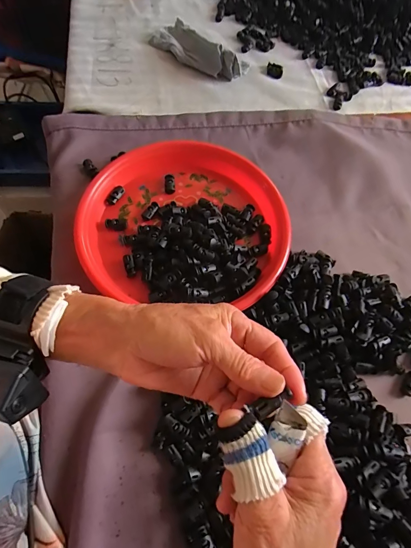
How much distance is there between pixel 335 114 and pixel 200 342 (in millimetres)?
492

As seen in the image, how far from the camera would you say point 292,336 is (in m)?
0.35

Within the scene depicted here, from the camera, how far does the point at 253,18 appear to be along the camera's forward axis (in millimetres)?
628

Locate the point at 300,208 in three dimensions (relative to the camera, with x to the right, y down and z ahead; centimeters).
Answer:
(13.1, -9.0, 44.8)

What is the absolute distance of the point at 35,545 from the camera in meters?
0.27

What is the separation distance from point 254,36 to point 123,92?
28.3 cm

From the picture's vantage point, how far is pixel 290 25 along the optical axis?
0.61 meters

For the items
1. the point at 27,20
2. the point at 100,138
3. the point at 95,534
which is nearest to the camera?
the point at 95,534

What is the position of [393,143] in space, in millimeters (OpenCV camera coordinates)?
(300, -209, 518)

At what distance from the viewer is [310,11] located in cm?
61.7

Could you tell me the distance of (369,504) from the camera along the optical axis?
10.62 inches

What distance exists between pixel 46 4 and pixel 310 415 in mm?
1093

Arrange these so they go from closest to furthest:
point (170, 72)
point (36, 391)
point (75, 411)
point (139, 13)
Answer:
1. point (36, 391)
2. point (75, 411)
3. point (170, 72)
4. point (139, 13)

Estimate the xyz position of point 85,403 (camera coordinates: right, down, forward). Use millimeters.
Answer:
(-122, 132, 331)

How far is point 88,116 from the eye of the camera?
19.03 inches

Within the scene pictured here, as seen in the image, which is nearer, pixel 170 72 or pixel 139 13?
pixel 170 72

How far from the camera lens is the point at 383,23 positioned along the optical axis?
61.0 cm

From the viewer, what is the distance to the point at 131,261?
0.39 m

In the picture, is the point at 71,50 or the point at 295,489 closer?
the point at 295,489

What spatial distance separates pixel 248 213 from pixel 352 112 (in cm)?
29.7

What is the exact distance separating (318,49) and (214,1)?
24.3cm

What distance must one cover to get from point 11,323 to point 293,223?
341 millimetres

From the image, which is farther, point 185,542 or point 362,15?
point 362,15
